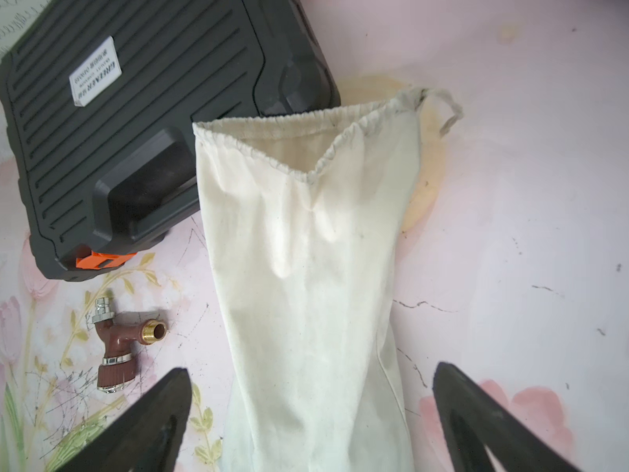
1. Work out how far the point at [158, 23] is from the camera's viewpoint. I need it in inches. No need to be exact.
Estimated at 9in.
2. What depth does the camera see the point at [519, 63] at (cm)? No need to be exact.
Estimated at 21cm.
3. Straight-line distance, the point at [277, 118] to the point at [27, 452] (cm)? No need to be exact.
Around 63cm.
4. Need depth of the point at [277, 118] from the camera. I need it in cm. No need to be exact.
It's about 19cm away.
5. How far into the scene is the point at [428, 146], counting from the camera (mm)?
That's 231mm.
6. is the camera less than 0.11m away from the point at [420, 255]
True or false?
False
